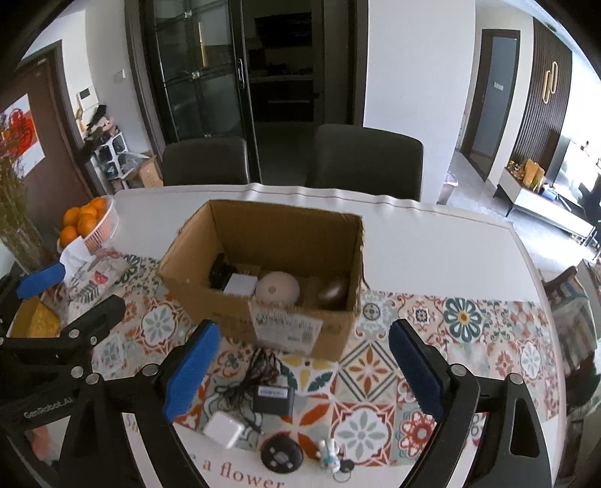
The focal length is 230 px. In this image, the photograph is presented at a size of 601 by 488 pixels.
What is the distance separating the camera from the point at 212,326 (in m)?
0.106

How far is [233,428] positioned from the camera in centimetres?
23.0

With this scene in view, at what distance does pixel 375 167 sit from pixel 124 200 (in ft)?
2.942

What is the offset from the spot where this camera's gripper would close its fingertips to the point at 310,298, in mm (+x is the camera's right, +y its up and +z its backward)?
(10, -29, -244)

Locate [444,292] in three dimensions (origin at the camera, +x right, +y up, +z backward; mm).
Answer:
(269, -65, -379)

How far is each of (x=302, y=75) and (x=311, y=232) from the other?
303.9cm

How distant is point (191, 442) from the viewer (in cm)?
22.7

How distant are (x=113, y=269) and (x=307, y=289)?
44.0 centimetres

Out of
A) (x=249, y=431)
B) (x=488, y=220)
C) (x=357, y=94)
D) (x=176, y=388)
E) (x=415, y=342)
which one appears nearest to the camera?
(x=176, y=388)

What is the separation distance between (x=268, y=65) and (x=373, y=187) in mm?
2947

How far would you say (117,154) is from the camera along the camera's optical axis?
130.2 centimetres

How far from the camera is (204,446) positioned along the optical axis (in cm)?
22.7

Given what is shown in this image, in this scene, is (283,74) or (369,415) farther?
(283,74)

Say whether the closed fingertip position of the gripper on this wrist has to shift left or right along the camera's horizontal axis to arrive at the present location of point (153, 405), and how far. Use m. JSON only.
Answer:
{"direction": "left", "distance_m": 0.050}

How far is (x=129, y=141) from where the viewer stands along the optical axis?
135.5cm

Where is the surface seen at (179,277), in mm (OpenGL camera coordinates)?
(-168, -25, -281)

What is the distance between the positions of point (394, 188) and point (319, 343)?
1.986 feet

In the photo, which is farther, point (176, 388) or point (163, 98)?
point (163, 98)

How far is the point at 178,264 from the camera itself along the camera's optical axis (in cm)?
27.9

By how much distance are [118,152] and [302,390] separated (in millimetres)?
2135

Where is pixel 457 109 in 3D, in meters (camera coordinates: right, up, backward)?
(0.884, 0.859, -0.899)

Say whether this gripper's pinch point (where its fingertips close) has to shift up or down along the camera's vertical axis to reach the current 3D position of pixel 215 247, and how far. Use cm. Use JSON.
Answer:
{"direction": "up", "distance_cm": 5.6}

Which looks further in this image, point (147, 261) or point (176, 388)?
point (147, 261)

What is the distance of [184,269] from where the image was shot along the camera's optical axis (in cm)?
29.2

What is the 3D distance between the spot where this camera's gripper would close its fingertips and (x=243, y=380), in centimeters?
21.2

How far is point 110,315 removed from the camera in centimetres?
10.0

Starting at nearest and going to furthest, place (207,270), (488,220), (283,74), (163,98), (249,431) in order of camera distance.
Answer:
1. (249,431)
2. (207,270)
3. (488,220)
4. (163,98)
5. (283,74)
